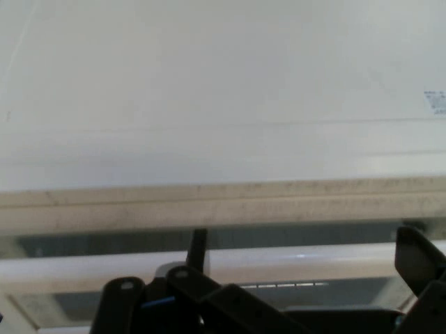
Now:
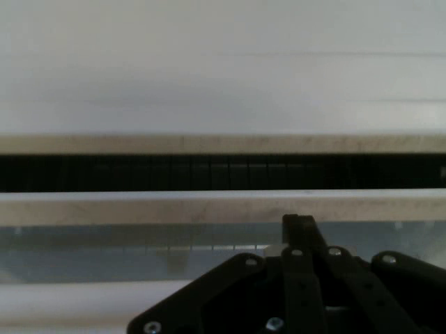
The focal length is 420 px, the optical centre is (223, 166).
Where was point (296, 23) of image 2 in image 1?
[277, 105]
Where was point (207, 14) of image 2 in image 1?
[212, 101]
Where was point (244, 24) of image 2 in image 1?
[240, 107]
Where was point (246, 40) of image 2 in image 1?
[241, 119]
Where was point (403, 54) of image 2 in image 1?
[357, 125]
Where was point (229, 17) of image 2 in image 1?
[228, 103]
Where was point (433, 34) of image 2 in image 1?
[380, 109]
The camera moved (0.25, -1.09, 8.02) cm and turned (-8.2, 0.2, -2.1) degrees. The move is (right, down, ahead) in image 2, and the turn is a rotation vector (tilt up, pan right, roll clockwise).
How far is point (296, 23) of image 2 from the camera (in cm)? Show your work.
Same point in image 1: (277, 105)
Lens distortion: small
Without the rotation = (277, 105) rotated by (8.2, -0.2, 2.1) degrees = (281, 44)
Shift in y = 44 - 23 = 21 px
Pixels from centre = 44 - 166 = -122 px
Depth = (focal length · move down - pixels from centre · move ahead) / shift = (420 · (-1.09) - (-122) · 8.02) / 21 = (-457.8 - (-978.44)) / 21 = 520.64 / 21 = 24.8 cm
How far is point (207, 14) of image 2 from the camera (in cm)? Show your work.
Same point in image 1: (212, 101)
Lens distortion: small
Without the rotation = (212, 101) rotated by (8.2, -0.2, 2.1) degrees = (214, 37)
Shift in y = 37 - 14 = 23 px
Pixels from centre = 37 - 166 = -129 px
Depth = (focal length · move down - pixels from centre · move ahead) / shift = (420 · (-1.09) - (-129) · 8.02) / 23 = (-457.8 - (-1034.58)) / 23 = 576.78 / 23 = 25.1 cm
